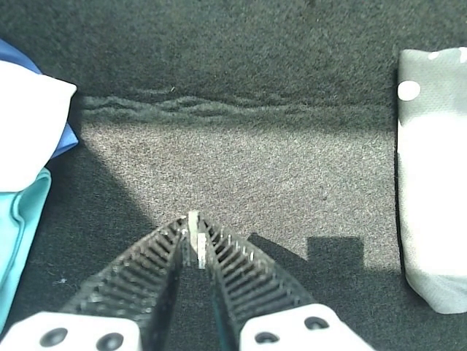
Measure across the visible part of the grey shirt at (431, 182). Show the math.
True size: about 16.3 cm
Endpoints: (431, 52), (431, 308)
Apparent size = 308 - 52 = 256 px
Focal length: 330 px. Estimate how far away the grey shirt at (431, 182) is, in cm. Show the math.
Distance from the camera = focal length * true size / apparent size = 330 * 16.3 / 256 = 21.0 cm
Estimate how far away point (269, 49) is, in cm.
18.3
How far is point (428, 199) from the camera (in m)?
0.20
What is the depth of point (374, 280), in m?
0.22
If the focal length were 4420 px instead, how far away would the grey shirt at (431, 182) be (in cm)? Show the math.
Distance from the camera = focal length * true size / apparent size = 4420 * 16.3 / 256 = 281.4 cm
